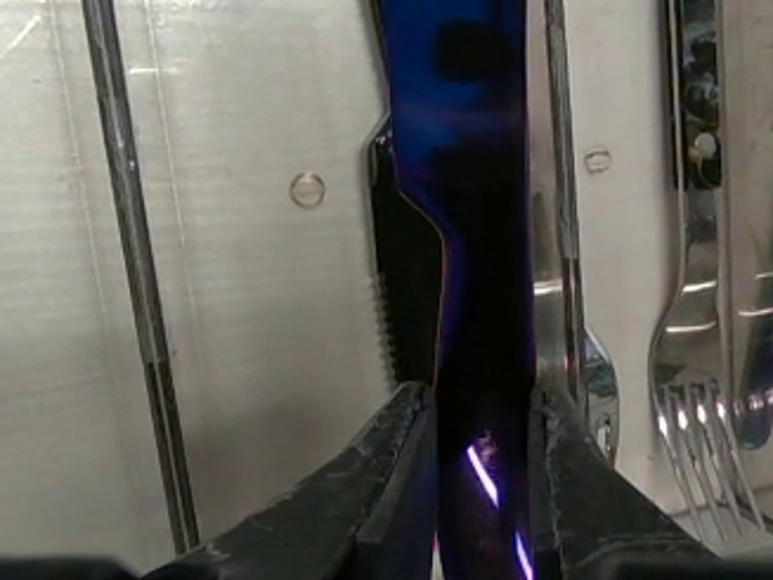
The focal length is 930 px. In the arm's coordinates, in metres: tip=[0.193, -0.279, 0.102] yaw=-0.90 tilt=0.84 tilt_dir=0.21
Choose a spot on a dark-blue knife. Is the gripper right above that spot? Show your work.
Dark-blue knife: at (462, 178)
Spot straight below the gripper: (485, 409)
Gap right in the picture ≈ -0.008 m
Gap up in the picture ≈ 0.037 m
Picture right, in the arm's axes = (cos(yaw), sin(yaw)) = (cos(-0.90), sin(-0.90)) = (0.622, -0.783)
Picture up, in the arm's axes = (-sin(yaw), cos(yaw)) = (0.783, 0.622)
Move = gap right × picture right + gap up × picture up = -0.008 × (0.622, -0.783) + 0.037 × (0.783, 0.622) = (0.024, 0.029) m
New position = tip + move = (0.193, -0.279) + (0.024, 0.029) = (0.217, -0.250) m
Length of the move = √(0.024² + 0.029²) = 0.038 m
Lined up (within 0.02 m)? 0.038 ≥ 0.02, so no
